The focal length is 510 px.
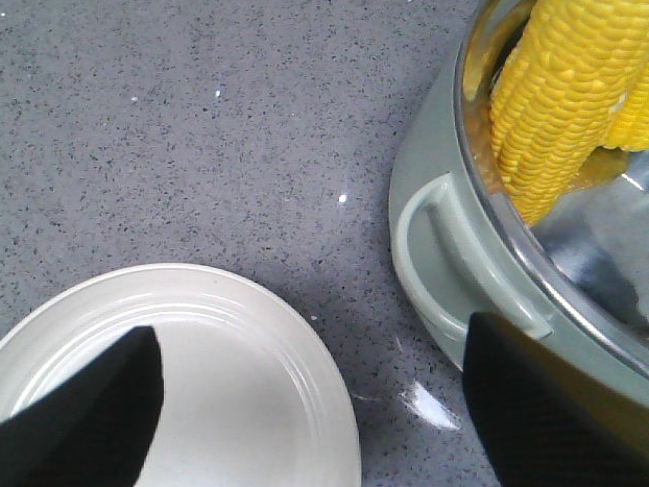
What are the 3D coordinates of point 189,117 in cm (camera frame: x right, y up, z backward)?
(-9.4, 8.8, -35.4)

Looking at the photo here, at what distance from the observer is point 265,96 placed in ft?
1.204

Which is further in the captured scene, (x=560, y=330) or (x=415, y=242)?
(x=415, y=242)

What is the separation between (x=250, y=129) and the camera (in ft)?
1.166

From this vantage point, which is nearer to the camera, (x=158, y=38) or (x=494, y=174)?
(x=494, y=174)

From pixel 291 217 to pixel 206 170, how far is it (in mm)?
66

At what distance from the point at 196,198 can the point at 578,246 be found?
0.231 m

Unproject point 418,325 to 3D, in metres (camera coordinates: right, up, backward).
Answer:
(0.057, -0.050, -0.315)

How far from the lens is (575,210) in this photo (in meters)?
0.308

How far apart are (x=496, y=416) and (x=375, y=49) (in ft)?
1.138

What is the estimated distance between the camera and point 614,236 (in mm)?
303

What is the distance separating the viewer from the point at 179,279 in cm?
28.5

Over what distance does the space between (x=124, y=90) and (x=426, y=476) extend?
0.311m

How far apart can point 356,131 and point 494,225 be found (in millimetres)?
187

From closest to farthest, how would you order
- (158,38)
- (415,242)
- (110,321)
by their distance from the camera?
1. (415,242)
2. (110,321)
3. (158,38)

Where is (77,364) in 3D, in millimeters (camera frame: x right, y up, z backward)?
(-131, -64, -275)

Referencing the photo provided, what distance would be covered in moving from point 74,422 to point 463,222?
0.164 metres

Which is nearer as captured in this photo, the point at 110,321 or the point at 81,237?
the point at 110,321

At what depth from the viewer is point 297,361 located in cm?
28.2

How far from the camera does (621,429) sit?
0.248 feet

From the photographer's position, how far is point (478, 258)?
20.5cm

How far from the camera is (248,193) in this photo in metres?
0.337

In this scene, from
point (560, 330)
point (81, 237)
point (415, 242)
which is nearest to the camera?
point (560, 330)
